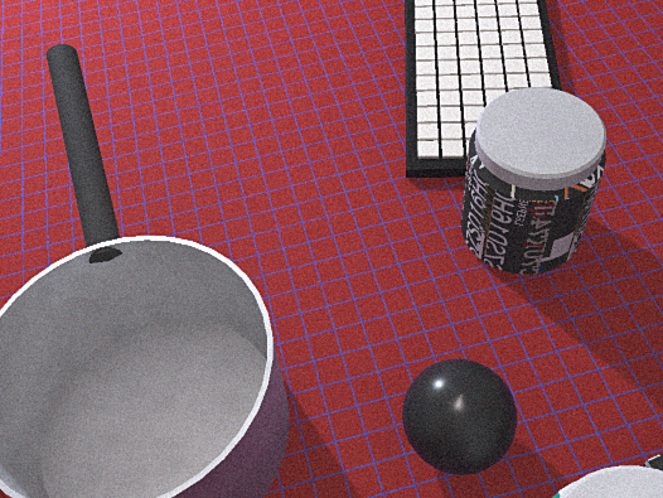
Q1. Checking: how far is the jar at pixel x=531, y=179 from my camera right now? I need it in cm. A rough figure will do.
A1. 45cm.

Q2. Checking: how far is the keyboard at pixel x=468, y=42 from my camera right now? I need it in cm. A rough figure will do.
A2. 66cm.

Q3. Checking: how far is the surface at x=494, y=226 from my camera right now? I need it in cm. A rough figure will do.
A3. 49cm.

Q4. Checking: how far is the ball at pixel x=459, y=416 from my camera right now? I need it in cm. A rough figure will do.
A4. 41cm.

Q5. Checking: how far is the surface at x=434, y=62 from my camera right now? I need it in cm. A rough figure will do.
A5. 64cm.

Q6. Checking: how far is the pot at pixel x=127, y=376 from my camera right now? I need it in cm. A rough figure will do.
A6. 50cm.

